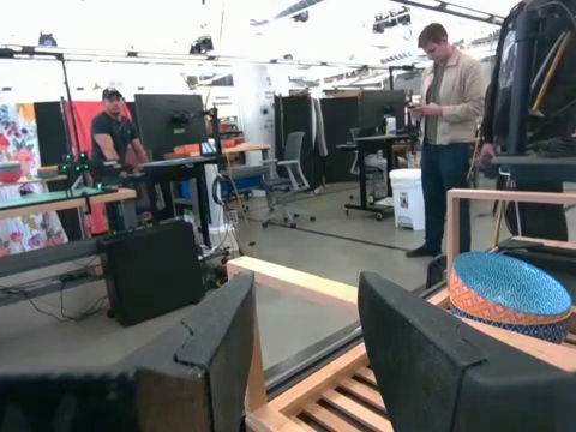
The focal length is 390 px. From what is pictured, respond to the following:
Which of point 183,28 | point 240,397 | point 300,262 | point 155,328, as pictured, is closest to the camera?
point 240,397

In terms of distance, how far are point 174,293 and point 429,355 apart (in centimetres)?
278.8

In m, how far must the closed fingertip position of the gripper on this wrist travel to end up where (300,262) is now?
3.256

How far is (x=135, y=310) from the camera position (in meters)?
2.505

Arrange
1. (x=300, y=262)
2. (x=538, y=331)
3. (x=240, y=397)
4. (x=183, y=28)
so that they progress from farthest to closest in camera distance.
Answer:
(x=183, y=28) > (x=300, y=262) > (x=538, y=331) > (x=240, y=397)

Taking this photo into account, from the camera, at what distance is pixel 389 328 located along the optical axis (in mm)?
84

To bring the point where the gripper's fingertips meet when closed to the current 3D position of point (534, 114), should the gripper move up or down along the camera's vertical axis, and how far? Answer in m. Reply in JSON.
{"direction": "up", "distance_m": 0.311}

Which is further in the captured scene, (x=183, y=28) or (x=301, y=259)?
(x=183, y=28)

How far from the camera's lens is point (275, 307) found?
8.537 ft

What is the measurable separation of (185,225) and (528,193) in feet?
7.896

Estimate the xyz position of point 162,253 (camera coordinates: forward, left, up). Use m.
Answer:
(2.596, 0.851, -0.257)

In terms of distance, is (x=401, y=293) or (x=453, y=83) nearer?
(x=401, y=293)

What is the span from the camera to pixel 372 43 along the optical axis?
17.251 feet

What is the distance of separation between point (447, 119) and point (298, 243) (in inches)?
71.99

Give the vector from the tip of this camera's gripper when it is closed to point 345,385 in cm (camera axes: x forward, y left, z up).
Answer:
(31.1, -5.6, -16.4)

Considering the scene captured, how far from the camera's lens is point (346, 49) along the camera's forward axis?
17.127ft

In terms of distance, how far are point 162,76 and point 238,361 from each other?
4985mm

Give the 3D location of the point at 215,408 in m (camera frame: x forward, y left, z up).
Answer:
(0.062, 0.012, -0.031)

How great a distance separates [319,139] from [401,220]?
4.892 feet

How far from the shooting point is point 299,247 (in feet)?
12.203

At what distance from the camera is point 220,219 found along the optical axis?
12.089ft

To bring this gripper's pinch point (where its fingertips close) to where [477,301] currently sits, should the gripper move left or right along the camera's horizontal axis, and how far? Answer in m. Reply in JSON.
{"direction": "right", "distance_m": 0.195}

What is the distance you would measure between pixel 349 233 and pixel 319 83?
242.5 centimetres

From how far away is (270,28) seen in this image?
4.939 metres

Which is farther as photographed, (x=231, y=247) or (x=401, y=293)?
(x=231, y=247)

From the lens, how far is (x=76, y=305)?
9.339 ft

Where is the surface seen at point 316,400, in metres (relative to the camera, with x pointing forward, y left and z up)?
(0.406, -0.029, -0.194)
